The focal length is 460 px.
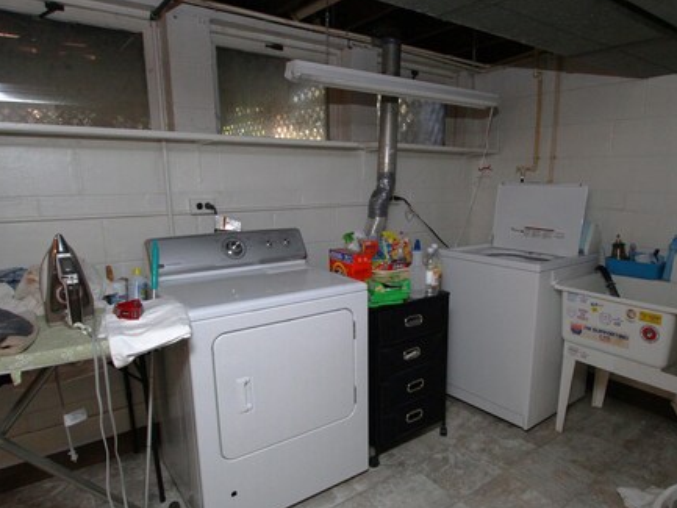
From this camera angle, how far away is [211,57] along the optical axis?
2.52 meters

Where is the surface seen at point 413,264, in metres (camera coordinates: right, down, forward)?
(0.40, 0.06, 2.38)

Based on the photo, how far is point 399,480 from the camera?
2.07m

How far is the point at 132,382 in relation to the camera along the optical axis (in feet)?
8.02

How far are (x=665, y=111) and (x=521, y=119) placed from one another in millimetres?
938

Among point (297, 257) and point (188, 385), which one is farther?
point (297, 257)

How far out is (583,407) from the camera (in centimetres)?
263

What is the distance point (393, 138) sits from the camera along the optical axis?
2.85 m

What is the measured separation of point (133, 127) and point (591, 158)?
2.63 meters

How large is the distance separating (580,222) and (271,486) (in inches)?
84.4

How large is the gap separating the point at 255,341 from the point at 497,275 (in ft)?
4.43

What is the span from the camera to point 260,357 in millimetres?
1753

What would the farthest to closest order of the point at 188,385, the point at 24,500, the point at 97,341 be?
1. the point at 24,500
2. the point at 188,385
3. the point at 97,341

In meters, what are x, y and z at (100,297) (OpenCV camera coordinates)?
(-0.91, 0.17, 1.89)

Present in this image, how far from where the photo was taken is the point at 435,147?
3141 mm

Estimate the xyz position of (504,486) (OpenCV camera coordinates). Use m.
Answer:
(0.76, 1.06, 1.97)

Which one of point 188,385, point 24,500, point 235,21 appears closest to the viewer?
point 188,385

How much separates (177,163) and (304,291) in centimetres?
107

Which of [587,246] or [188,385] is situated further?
[587,246]

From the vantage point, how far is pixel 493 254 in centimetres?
274

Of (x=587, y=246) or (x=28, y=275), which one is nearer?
(x=28, y=275)

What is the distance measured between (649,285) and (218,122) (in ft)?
8.30

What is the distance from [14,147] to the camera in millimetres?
2116
